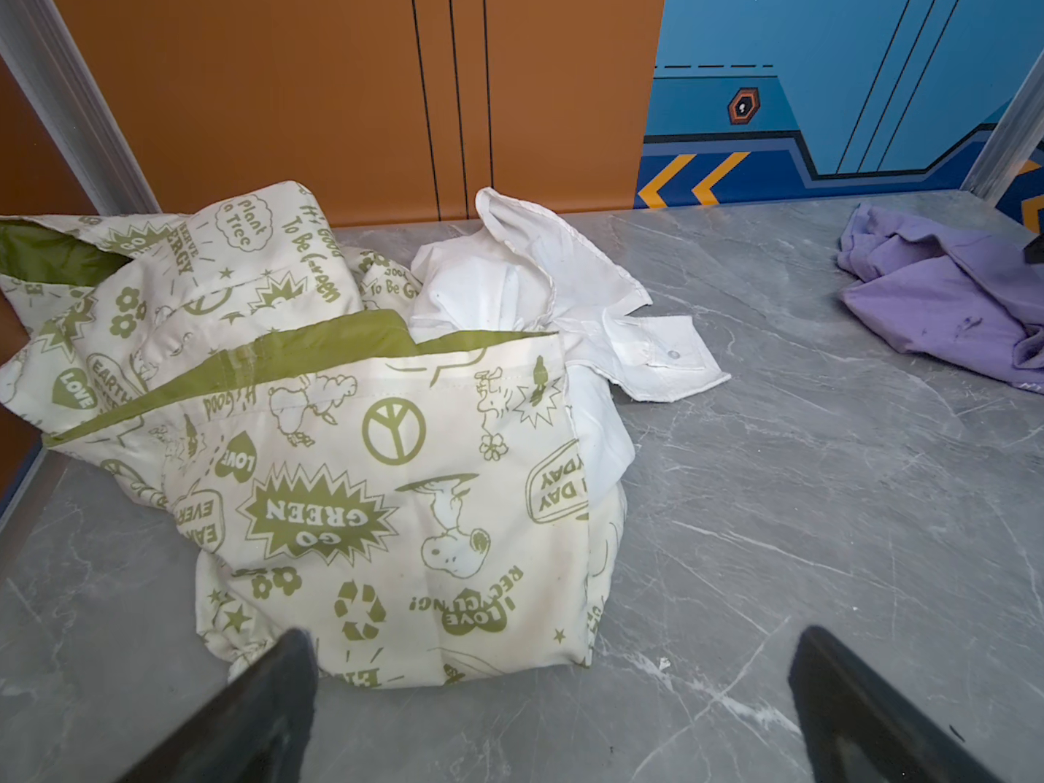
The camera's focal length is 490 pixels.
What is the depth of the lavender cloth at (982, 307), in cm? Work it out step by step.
True span ≈ 14.0 cm
Edge pixels: (965, 367), (1003, 240)
Span in pixels = √((1003 - 965)² + (367 - 240)²) = 133 px
Distance = focal length · true span / span in pixels = 490 · 14.0 / 133 = 51.6 cm
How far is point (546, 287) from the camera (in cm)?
48.1
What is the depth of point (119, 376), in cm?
32.7
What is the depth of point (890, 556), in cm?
35.0
